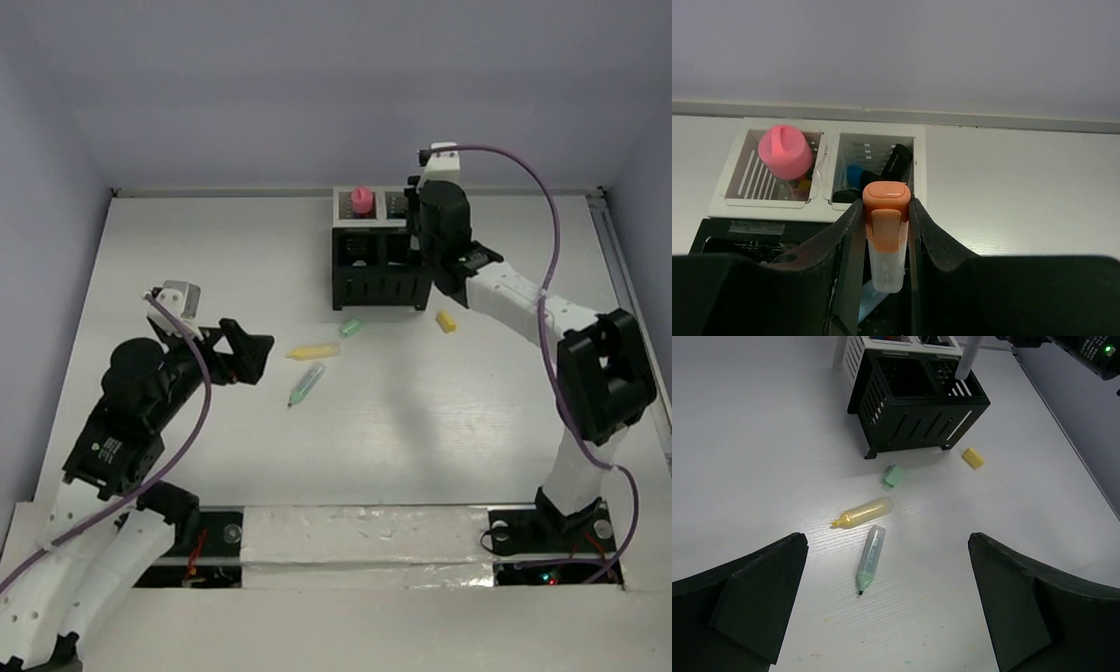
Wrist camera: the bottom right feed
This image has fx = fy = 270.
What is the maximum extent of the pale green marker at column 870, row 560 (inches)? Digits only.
4.0
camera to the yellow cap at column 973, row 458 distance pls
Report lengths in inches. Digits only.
21.3
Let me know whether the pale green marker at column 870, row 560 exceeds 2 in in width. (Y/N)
N
